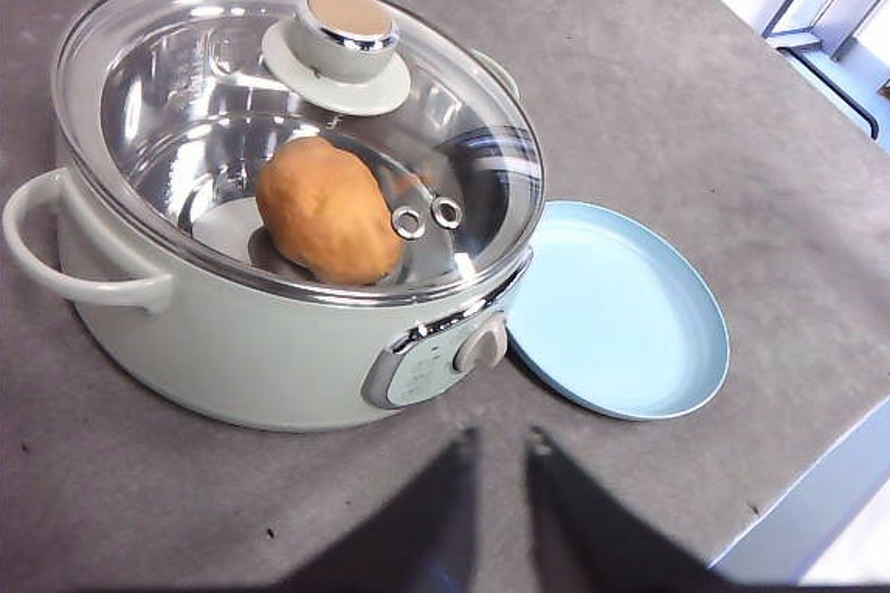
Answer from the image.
The lateral shift required before the jaws line up with the lid at column 183, row 75 is 0.170 m left.
The plate at column 616, row 315 lies roughly 0.420 m from the fingertips.
The lateral shift required before the jaws line up with the orange-brown potato at column 324, row 213 is 0.092 m left.
The approach depth from the fingertips to the lid at column 183, row 75 is about 0.281 m.
The vertical component of the lid at column 183, row 75's offset from the gripper axis, in the wrist image, is 0.056 m up.
